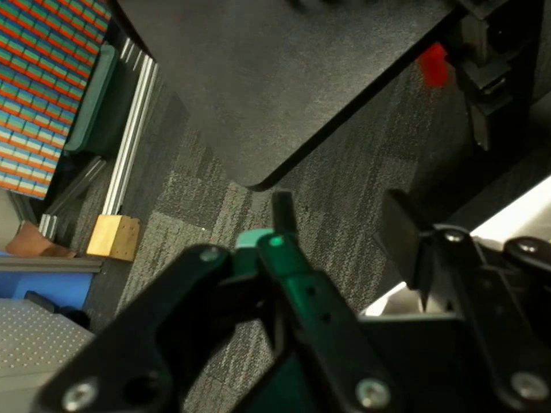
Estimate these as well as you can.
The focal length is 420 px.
Question: How far does the camera sit from the surface at (434, 255) in cm? Digits only.
Answer: 11.6

Question: Roughly how far is the surface at (178, 241) from the surface at (430, 331) in the actual scene in cm? Digits only.
Answer: 147.4

Question: What is the depth value of the surface at (382, 327) in cm? Digits only.
Answer: 9.0

